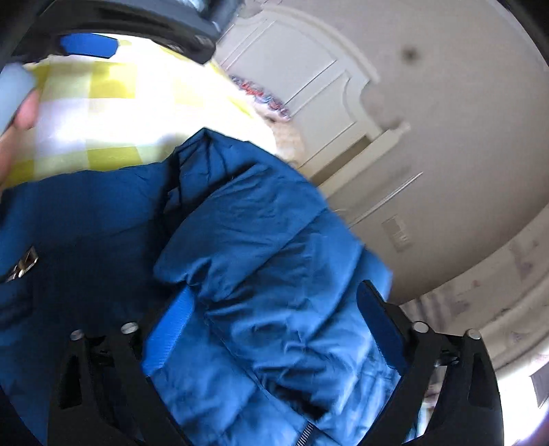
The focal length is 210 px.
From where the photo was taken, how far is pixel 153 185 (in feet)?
0.46

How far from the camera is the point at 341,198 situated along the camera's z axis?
103.7 centimetres

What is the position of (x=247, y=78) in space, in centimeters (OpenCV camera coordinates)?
(-17.8, -93.5, 109.6)

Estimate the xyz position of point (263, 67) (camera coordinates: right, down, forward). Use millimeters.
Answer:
(-76, -978, 1037)

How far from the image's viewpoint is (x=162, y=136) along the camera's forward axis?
18.3 cm

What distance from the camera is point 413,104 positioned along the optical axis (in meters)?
0.77

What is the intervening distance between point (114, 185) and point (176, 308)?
0.10 m

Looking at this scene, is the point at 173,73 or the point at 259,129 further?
the point at 259,129

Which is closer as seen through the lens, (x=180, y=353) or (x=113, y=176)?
(x=180, y=353)

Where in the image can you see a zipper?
[305, 433]

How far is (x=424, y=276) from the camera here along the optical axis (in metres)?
0.91

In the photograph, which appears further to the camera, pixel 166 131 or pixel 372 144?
pixel 372 144

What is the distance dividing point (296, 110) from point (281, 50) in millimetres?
457

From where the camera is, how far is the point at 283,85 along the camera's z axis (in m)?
1.01

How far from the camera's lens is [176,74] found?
7.37 inches

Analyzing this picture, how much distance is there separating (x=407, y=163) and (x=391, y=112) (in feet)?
0.91

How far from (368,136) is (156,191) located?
1.01m

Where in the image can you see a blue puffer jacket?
(268, 260)

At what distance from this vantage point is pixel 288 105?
3.368ft
